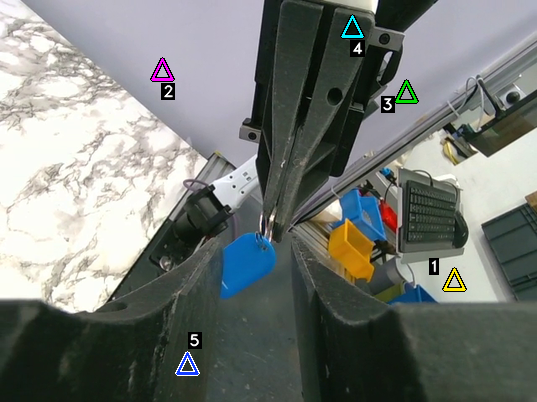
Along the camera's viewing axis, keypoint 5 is nine centimetres out.
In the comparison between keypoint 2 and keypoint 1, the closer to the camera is keypoint 2.
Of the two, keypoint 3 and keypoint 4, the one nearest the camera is keypoint 4.
